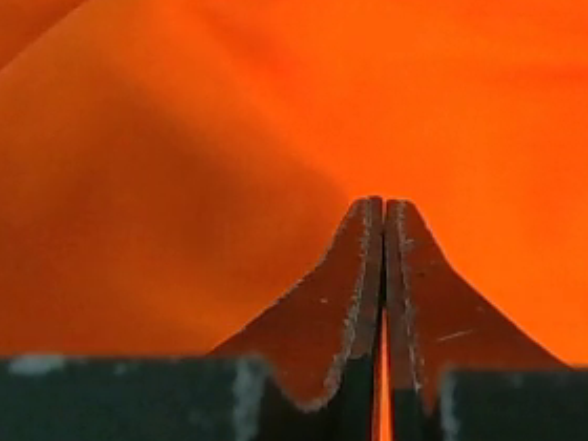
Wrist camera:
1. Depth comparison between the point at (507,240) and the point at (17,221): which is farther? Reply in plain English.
The point at (507,240) is farther.
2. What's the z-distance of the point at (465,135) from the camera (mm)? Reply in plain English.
Roughly 189mm from the viewpoint.
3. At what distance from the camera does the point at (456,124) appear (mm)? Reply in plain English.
About 188mm from the camera.
